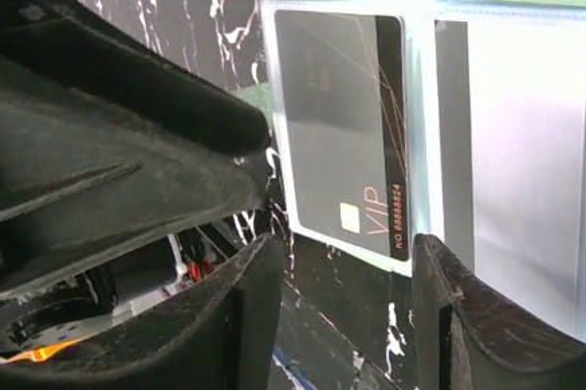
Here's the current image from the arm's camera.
To bring the dark credit card seen at (341, 118) toward the pale credit card seen at (515, 152), should the gripper drag it rightward in the image?
(a) no (b) yes

b

If tape were laid horizontally from the left edge of the picture, which would it reach using less tape, the dark credit card seen at (341, 118) or the pale credit card seen at (515, 152)?
(a) the pale credit card (b) the dark credit card

b

